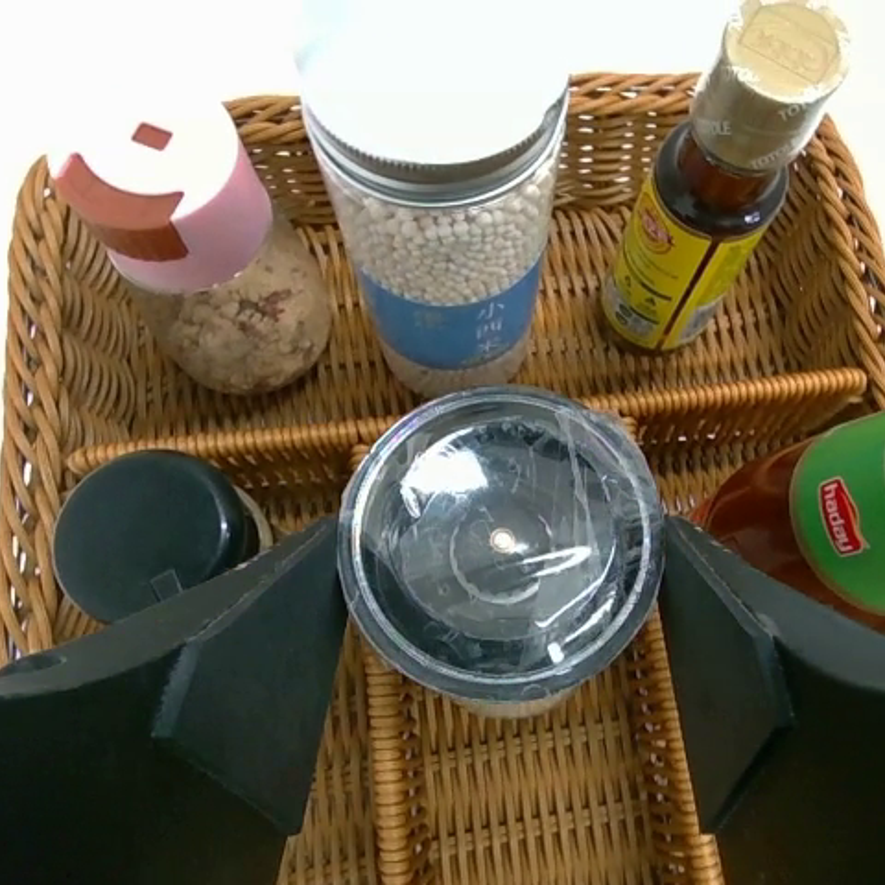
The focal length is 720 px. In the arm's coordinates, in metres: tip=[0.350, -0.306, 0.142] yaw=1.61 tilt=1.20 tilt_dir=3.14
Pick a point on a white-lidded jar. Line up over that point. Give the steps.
White-lidded jar: pixel (434, 133)
Going straight down, the gripper lands at: (502, 532)
Error right in the picture ≈ -0.016 m
Error up in the picture ≈ 0.074 m
Picture right, in the arm's axes = (cos(yaw), sin(yaw)) = (cos(1.61), sin(1.61)) = (-0.039, 0.999)
Picture up, in the arm's axes = (-sin(yaw), cos(yaw)) = (-0.999, -0.039)
Move = error right · picture right + error up · picture up = -0.016 · (-0.039, 0.999) + 0.074 · (-0.999, -0.039) = (-0.073, -0.019) m
Goal = tip + move = (0.350, -0.306) + (-0.073, -0.019) = (0.277, -0.325) m
Length of the move = √((-0.073)² + (-0.019)²) = 0.075 m
Lined up already (within 0.02 m)? 0.075 ≥ 0.02, so no
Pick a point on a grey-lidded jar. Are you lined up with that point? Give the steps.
Grey-lidded jar: pixel (504, 535)
Going straight down, the gripper lands at: (502, 532)
Error right in the picture ≈ 0.000 m
Error up in the picture ≈ -0.003 m
Picture right, in the arm's axes = (cos(yaw), sin(yaw)) = (cos(1.61), sin(1.61)) = (-0.039, 0.999)
Picture up, in the arm's axes = (-sin(yaw), cos(yaw)) = (-0.999, -0.039)
Move = error right · picture right + error up · picture up = 0.000 · (-0.039, 0.999) + (-0.003) · (-0.999, -0.039) = (0.003, 0.000) m
Goal = tip + move = (0.350, -0.306) + (0.003, 0.000) = (0.353, -0.306) m
Length of the move = √(0.003² + 0.000²) = 0.003 m
Lined up (within 0.02 m)? 0.003 < 0.02, so yes
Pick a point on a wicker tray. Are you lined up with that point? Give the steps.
Wicker tray: pixel (430, 793)
Going straight down, the gripper lands at: (502, 532)
Error right in the picture ≈ -0.015 m
Error up in the picture ≈ -0.064 m
Picture right, in the arm's axes = (cos(yaw), sin(yaw)) = (cos(1.61), sin(1.61)) = (-0.039, 0.999)
Picture up, in the arm's axes = (-sin(yaw), cos(yaw)) = (-0.999, -0.039)
Move = error right · picture right + error up · picture up = -0.015 · (-0.039, 0.999) + (-0.064) · (-0.999, -0.039) = (0.065, -0.012) m
Goal = tip + move = (0.350, -0.306) + (0.065, -0.012) = (0.415, -0.318) m
Length of the move = √(0.065² + (-0.012)²) = 0.066 m
Lined up (within 0.02 m)? 0.066 ≥ 0.02, so no
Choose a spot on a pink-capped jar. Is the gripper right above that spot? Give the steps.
Pink-capped jar: pixel (229, 290)
Going straight down, the gripper lands at: (502, 532)
Error right in the picture ≈ -0.079 m
Error up in the picture ≈ 0.083 m
Picture right, in the arm's axes = (cos(yaw), sin(yaw)) = (cos(1.61), sin(1.61)) = (-0.039, 0.999)
Picture up, in the arm's axes = (-sin(yaw), cos(yaw)) = (-0.999, -0.039)
Move = error right · picture right + error up · picture up = -0.079 · (-0.039, 0.999) + 0.083 · (-0.999, -0.039) = (-0.080, -0.082) m
Goal = tip + move = (0.350, -0.306) + (-0.080, -0.082) = (0.270, -0.388) m
Length of the move = √((-0.080)² + (-0.082)²) = 0.115 m
Lined up (within 0.02 m)? 0.115 ≥ 0.02, so no
